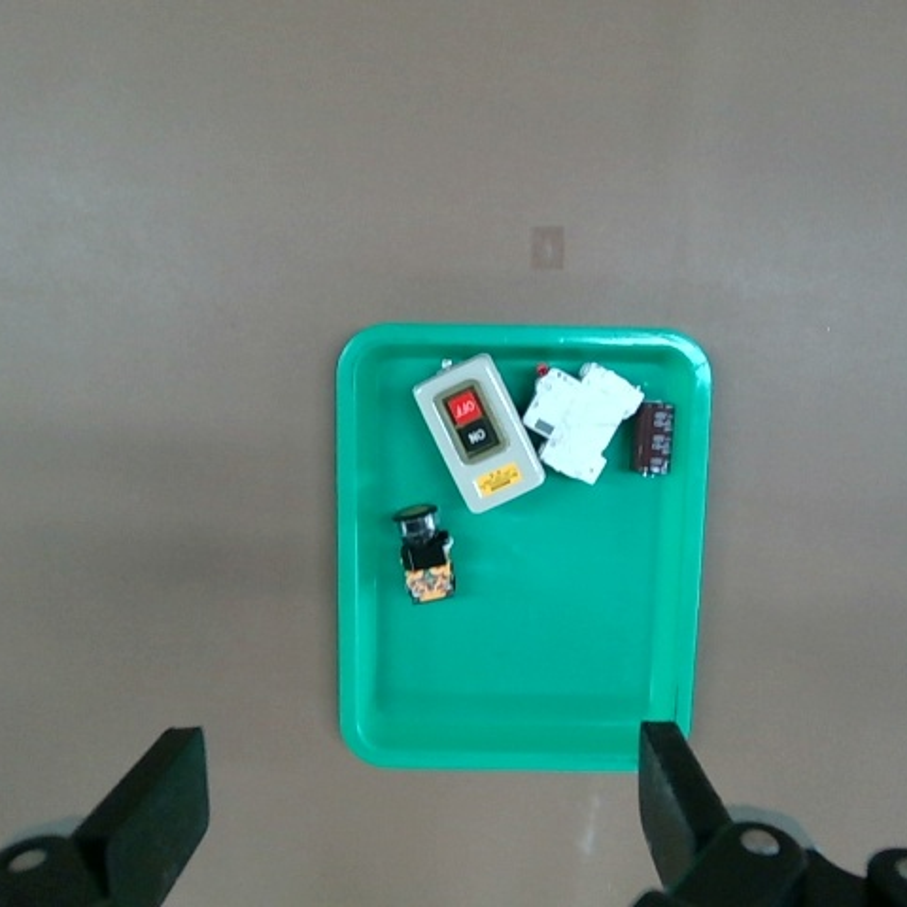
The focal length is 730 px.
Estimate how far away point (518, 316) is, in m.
0.531
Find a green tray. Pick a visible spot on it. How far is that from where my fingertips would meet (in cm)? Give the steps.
Where the fingertips would meet: pixel (427, 738), depth: about 16.4 cm
Green tray: pixel (562, 643), depth: about 56.7 cm
Forward = object depth - fingertip depth = 56.7 - 16.4 = 40.3 cm
Right of the fingertips: about 7.9 cm
Down from the fingertips: about 7.8 cm
Total distance = sqrt(forward^2 + right^2 + down^2) = sqrt(40.3^2 + 7.9^2 + 7.8^2) = 41.8 cm
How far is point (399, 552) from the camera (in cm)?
55.4
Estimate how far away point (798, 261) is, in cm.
52.7
